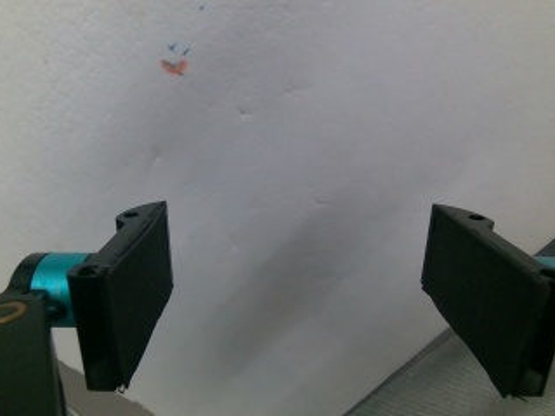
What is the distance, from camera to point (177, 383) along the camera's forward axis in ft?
0.552

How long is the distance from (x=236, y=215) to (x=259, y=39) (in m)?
0.066

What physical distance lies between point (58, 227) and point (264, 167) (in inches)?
3.53

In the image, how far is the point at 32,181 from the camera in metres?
0.147

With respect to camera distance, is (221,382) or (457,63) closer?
(457,63)

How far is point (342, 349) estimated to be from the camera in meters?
0.164

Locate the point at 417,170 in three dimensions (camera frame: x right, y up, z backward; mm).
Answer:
(53, 14, -145)

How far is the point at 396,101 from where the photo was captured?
0.458 feet

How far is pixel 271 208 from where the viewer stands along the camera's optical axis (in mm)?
149

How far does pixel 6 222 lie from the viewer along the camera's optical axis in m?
0.151

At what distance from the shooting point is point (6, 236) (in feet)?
0.501

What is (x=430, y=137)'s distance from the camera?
0.143 m

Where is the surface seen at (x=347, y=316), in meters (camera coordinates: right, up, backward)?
(0.029, -0.046, -0.160)

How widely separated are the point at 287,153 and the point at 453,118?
0.062 metres

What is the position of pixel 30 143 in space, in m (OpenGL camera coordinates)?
(-0.098, 0.026, -0.144)

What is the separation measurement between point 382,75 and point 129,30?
3.68 inches

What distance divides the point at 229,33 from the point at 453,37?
0.079 m

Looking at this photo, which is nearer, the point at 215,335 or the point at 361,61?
the point at 361,61

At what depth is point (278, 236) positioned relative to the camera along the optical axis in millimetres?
152

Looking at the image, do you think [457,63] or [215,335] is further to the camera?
[215,335]

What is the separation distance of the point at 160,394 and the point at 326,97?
14.8cm
